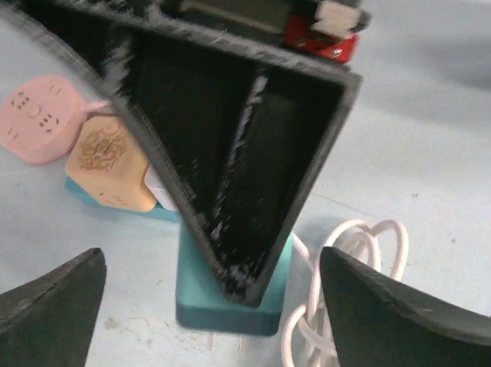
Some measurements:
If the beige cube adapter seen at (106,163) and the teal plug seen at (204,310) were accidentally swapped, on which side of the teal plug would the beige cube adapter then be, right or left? right
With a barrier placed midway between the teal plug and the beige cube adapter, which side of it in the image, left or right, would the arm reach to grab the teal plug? right
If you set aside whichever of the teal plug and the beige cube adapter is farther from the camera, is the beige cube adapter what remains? no
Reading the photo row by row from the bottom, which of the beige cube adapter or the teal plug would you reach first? the teal plug
